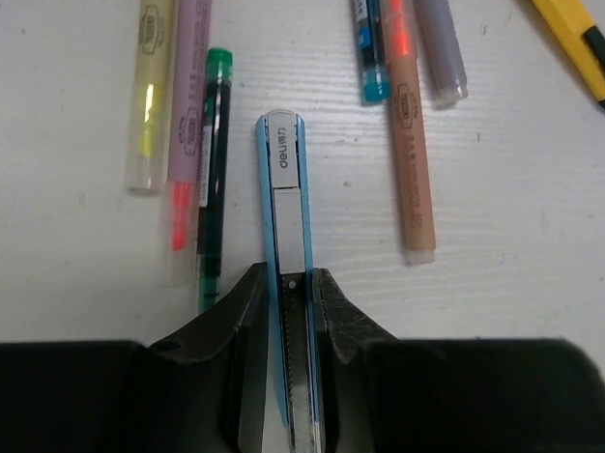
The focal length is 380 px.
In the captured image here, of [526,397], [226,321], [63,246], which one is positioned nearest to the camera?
[526,397]

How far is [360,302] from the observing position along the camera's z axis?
0.502ft

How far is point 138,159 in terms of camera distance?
14.0 cm

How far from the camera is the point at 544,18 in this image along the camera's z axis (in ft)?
0.504

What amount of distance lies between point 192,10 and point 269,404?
0.502ft

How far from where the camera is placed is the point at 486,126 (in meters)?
0.154

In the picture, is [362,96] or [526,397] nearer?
[526,397]

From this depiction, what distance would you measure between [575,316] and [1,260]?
9.24 inches

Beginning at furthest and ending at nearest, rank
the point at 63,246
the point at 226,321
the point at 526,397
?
the point at 63,246 > the point at 226,321 > the point at 526,397

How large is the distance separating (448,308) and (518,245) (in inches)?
1.58

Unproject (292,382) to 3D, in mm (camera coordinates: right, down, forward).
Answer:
(-4, 60, 144)

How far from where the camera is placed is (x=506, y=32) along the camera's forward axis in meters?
0.153

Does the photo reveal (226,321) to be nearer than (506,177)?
Yes

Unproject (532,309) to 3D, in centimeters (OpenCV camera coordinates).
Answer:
(10.0, 3.6, 16.0)

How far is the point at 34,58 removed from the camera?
138 mm

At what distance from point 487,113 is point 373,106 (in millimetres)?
48

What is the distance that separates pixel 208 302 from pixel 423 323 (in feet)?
0.289

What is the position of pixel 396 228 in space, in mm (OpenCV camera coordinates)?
(38, 1, 152)

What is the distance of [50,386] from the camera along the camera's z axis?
32mm

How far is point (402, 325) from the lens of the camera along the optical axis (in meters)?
0.155

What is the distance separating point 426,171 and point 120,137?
4.62 inches

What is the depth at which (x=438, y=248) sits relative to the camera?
156mm

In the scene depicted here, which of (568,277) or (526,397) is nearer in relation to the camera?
(526,397)
